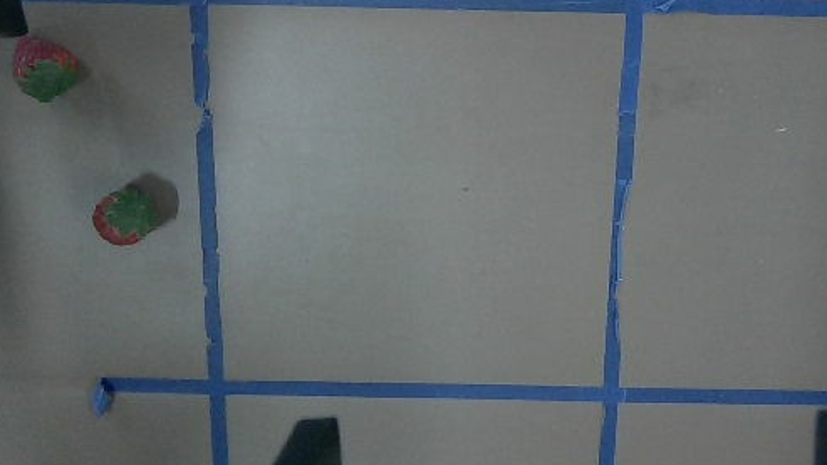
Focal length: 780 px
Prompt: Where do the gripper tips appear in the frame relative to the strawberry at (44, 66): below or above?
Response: Below.

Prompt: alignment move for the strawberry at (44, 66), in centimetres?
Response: Left: 26.6 centimetres, then up: 7.7 centimetres.

